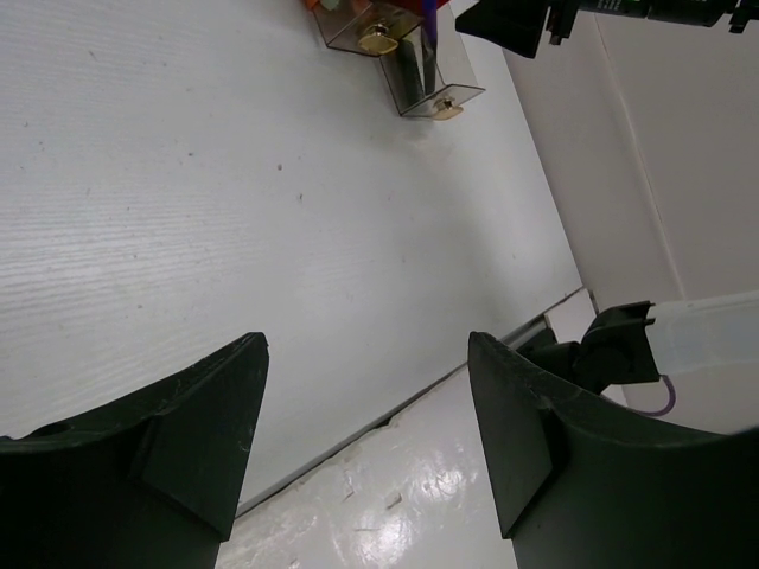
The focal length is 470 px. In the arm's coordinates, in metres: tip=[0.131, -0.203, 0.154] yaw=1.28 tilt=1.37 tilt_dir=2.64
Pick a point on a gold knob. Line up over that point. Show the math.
Gold knob: pixel (375, 42)
Where the gripper would land: (169, 399)
Error right in the picture ≈ 0.116 m
Error up in the picture ≈ 0.333 m
Picture right, in the arm's axes = (cos(yaw), sin(yaw)) = (cos(1.28), sin(1.28)) = (0.287, 0.958)
Picture up, in the arm's axes = (-sin(yaw), cos(yaw)) = (-0.958, 0.287)
Move = error right · picture right + error up · picture up = 0.116 · (0.287, 0.958) + 0.333 · (-0.958, 0.287) = (-0.286, 0.207) m
Target = tip + move = (0.131, -0.203) + (-0.286, 0.207) = (-0.155, 0.004) m
Distance to move = √((-0.286)² + 0.207²) = 0.353 m
Lined up before moving (within 0.02 m)? 0.353 ≥ 0.02, so no
